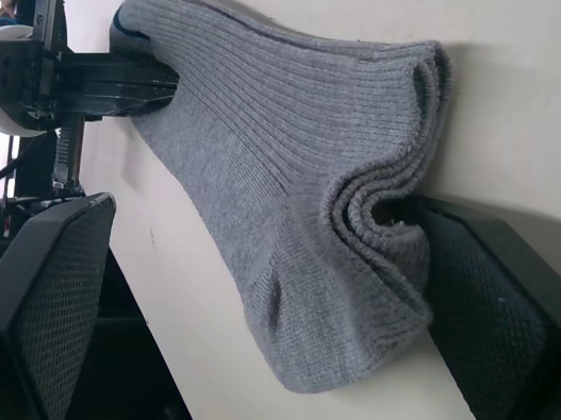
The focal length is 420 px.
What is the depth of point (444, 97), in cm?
8.8
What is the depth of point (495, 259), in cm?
6.7
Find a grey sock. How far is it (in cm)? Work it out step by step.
Position in the image: (290, 132)
Opposite edges: (257, 344), (283, 28)
Size in the image = sqrt((283 - 257)^2 + (344 - 28)^2) = 317 px
Actual size ≈ 9.6 cm
Depth = focal length * actual size / size in the image = 420 * 9.6 / 317 = 12.7 cm
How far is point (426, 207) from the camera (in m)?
0.082
